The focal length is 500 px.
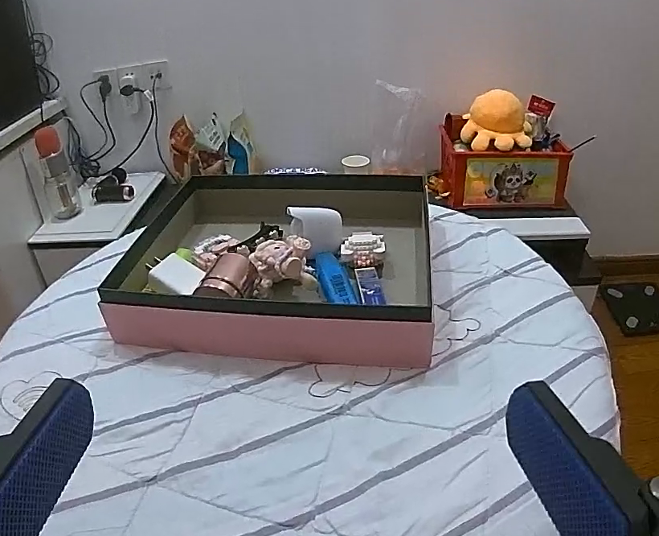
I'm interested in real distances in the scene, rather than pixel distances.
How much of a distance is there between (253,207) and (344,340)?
26.6 cm

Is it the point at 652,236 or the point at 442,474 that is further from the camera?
the point at 652,236

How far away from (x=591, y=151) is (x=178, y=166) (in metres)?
1.25

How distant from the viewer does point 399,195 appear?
1.830 feet

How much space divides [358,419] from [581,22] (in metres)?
1.33

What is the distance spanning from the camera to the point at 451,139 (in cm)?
125.9

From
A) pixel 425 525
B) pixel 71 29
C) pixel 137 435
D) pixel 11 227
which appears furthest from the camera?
pixel 71 29

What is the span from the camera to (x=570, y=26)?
1.16m

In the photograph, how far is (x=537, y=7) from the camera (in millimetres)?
1145

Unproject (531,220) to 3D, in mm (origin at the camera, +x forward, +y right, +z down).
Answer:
(1186, 516, -117)

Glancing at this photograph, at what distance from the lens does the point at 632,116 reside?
1.28 m

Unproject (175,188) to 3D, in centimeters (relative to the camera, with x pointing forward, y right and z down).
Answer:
(143.8, -46.4, -23.8)

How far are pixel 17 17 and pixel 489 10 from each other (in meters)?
1.33

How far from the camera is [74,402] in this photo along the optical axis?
99mm

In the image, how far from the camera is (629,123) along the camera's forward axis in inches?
51.14

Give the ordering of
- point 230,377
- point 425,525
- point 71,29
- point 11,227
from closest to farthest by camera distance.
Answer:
point 425,525 < point 230,377 < point 11,227 < point 71,29

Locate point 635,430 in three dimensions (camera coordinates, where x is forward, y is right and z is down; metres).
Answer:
(1.072, 0.805, 0.429)

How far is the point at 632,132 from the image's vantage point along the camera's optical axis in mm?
1314

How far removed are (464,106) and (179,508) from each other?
50.68 inches

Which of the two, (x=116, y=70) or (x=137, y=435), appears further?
(x=116, y=70)

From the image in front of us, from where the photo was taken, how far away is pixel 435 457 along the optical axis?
0.31 meters

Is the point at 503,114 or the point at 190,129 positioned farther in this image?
the point at 190,129

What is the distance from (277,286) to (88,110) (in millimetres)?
1224
